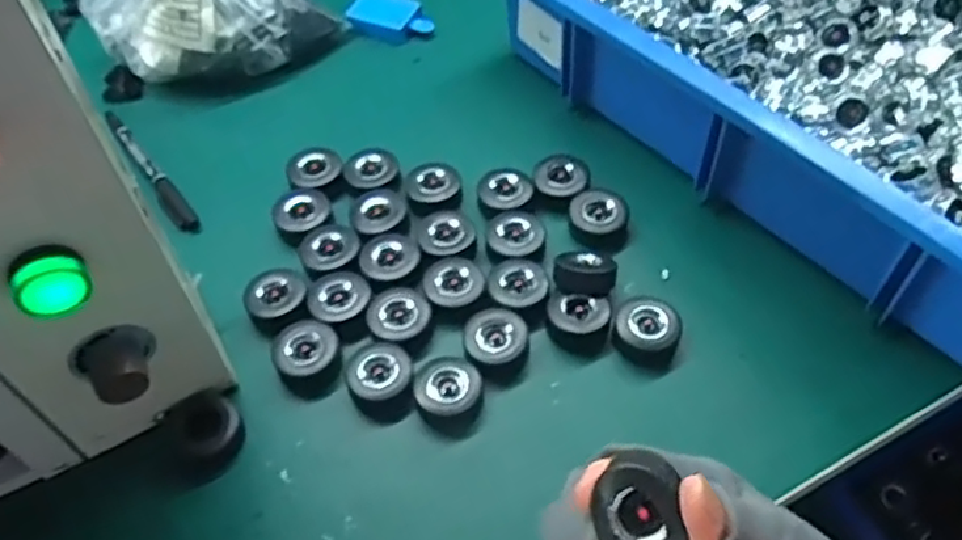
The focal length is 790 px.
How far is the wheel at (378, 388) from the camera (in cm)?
44.5
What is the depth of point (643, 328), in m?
0.45
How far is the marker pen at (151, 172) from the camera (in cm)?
55.4
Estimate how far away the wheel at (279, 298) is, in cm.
47.6
